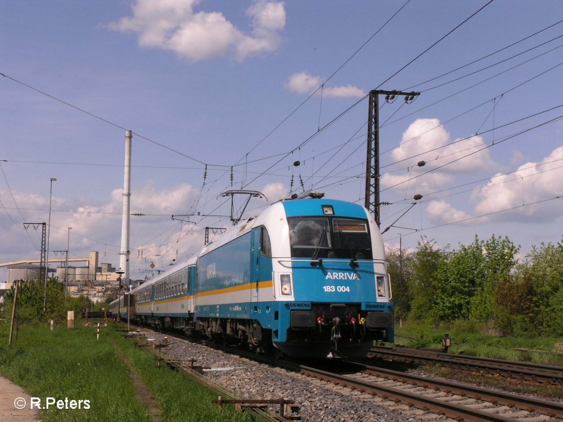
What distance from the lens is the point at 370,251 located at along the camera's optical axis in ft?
47.3

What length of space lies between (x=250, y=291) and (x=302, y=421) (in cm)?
732

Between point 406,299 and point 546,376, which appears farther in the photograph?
point 406,299

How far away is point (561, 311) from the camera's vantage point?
32625 mm

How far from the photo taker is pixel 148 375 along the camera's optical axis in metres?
13.1

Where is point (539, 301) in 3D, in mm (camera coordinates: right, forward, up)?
(14746, 36000, -5167)

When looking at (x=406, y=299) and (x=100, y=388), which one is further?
(x=406, y=299)

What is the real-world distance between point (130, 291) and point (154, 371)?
50.9 meters

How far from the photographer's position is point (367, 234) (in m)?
14.7

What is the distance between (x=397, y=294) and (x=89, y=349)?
48.3m

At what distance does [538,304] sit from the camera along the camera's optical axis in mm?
36062

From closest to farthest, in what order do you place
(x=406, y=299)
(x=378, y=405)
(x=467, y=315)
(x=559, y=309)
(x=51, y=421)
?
(x=51, y=421), (x=378, y=405), (x=559, y=309), (x=467, y=315), (x=406, y=299)

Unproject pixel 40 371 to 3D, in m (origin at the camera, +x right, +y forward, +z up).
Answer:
(-5.09, 13.34, -3.39)

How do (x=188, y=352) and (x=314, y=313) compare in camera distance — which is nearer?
(x=314, y=313)

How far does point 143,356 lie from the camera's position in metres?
17.5

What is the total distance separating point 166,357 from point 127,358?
1066 millimetres

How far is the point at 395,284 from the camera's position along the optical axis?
70.1 metres

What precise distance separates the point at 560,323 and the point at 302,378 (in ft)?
75.8

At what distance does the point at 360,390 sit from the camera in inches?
444

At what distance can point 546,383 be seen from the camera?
1166 centimetres

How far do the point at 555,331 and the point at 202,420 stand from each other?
2974 cm

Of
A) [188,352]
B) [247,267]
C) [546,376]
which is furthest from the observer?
[188,352]

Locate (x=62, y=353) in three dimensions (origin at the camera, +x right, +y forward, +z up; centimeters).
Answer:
(-604, 1736, -392)
